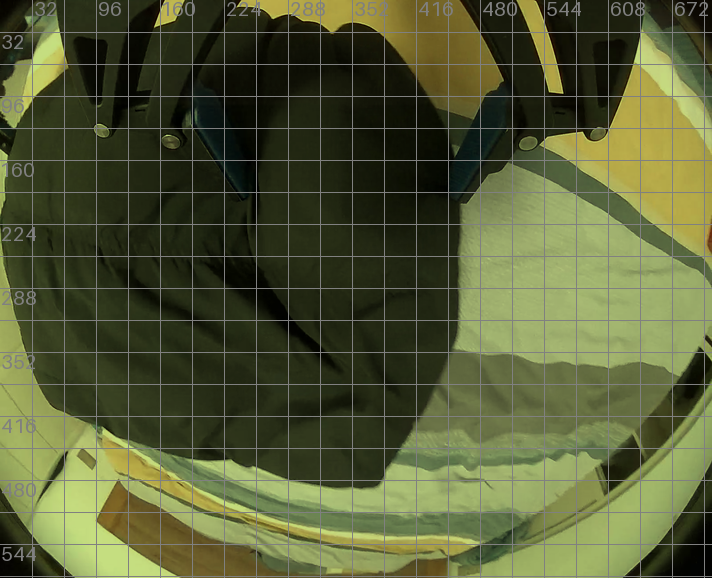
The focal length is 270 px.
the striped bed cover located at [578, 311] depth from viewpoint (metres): 0.127
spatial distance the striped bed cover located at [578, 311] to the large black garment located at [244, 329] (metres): 0.200
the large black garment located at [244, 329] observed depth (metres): 0.139
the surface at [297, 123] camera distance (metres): 0.100
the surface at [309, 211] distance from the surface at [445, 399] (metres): 0.147
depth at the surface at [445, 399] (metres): 0.165
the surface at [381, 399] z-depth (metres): 0.159
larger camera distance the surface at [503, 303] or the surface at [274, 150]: surface at [503, 303]
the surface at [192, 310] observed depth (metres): 0.136
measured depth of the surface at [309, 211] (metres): 0.115
